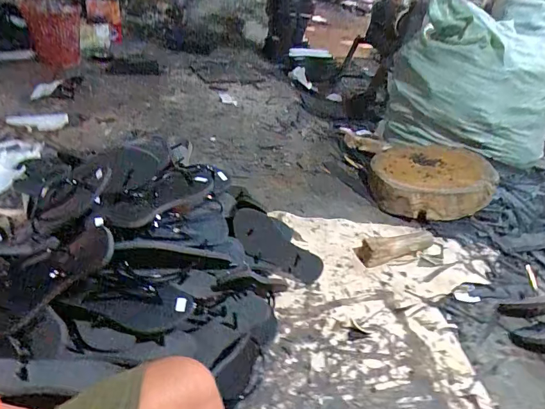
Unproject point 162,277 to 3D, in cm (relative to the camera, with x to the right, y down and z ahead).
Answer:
(-17.8, 11.9, 65.3)

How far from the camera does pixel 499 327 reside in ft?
2.904

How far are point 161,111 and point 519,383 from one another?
1.500 metres

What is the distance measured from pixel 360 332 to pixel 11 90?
1.510 meters

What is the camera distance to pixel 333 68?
221.0 cm

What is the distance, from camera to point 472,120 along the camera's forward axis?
1327mm

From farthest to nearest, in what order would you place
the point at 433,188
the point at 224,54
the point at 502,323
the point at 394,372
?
1. the point at 224,54
2. the point at 433,188
3. the point at 502,323
4. the point at 394,372

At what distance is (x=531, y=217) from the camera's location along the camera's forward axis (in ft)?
3.954

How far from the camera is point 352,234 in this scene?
1078mm

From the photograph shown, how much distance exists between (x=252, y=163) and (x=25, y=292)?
866mm

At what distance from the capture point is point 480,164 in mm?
1305

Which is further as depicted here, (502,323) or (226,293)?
(502,323)

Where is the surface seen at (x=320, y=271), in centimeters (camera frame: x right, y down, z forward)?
(10.9, 15.3, 92.2)

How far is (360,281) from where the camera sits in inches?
37.19

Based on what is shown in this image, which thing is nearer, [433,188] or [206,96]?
[433,188]

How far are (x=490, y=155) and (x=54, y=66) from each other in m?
1.592

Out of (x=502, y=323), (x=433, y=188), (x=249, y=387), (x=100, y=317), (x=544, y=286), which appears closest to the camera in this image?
(x=100, y=317)

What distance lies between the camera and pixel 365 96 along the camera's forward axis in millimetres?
1956

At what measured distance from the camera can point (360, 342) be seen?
80.2cm

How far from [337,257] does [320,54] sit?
127.1cm

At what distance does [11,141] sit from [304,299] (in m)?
1.009

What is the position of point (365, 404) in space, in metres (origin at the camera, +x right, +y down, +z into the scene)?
(0.162, 0.349, 0.704)

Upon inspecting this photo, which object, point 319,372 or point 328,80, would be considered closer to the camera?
point 319,372
